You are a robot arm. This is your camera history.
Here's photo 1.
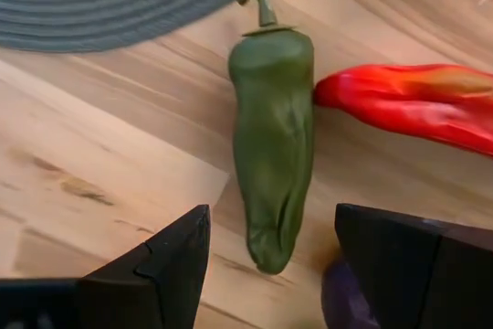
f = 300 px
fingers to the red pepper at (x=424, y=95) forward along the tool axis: 25mm
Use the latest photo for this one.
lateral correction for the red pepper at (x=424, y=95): right
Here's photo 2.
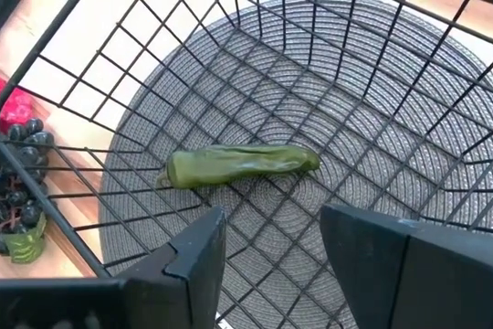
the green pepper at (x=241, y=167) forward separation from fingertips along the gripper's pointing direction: 131mm
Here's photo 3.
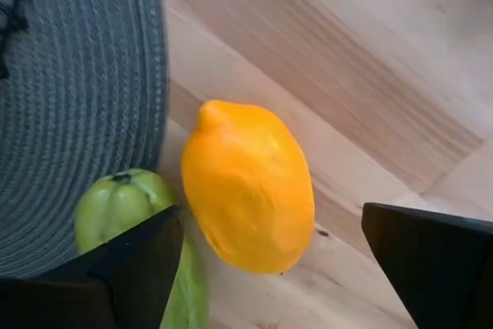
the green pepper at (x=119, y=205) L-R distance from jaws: 59mm to the left
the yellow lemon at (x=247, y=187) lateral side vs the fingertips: left
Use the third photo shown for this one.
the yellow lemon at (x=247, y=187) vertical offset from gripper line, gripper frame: 10mm up
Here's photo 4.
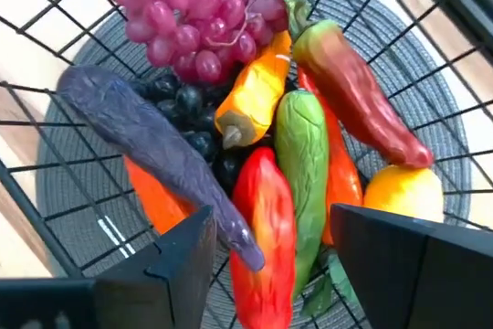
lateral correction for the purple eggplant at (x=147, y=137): 67mm to the left
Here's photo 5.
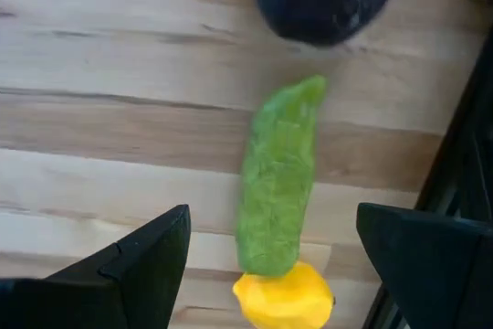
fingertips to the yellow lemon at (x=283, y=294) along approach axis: 59mm
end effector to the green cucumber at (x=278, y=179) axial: 48mm
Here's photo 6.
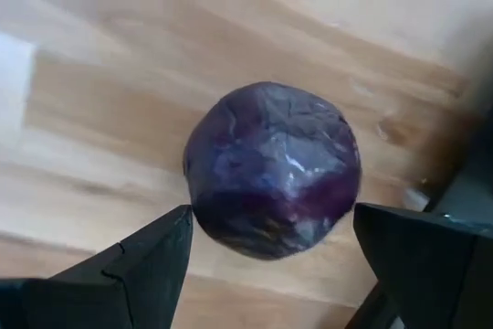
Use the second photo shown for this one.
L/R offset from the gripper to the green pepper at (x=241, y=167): 14mm to the left
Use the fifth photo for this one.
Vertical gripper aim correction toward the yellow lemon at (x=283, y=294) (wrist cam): down
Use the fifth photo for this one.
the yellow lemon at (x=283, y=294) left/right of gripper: right
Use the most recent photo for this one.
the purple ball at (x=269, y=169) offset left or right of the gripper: 3mm to the left
